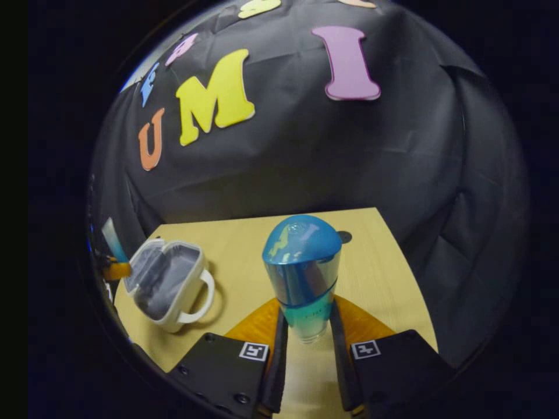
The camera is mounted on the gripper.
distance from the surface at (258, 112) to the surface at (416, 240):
87.0 centimetres
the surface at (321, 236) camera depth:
8.5 centimetres
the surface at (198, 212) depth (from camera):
74.8 centimetres
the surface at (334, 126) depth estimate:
46.3 centimetres
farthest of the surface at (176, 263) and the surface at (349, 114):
the surface at (176, 263)
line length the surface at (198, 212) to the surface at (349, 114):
71.2 centimetres
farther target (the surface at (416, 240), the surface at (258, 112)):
the surface at (416, 240)
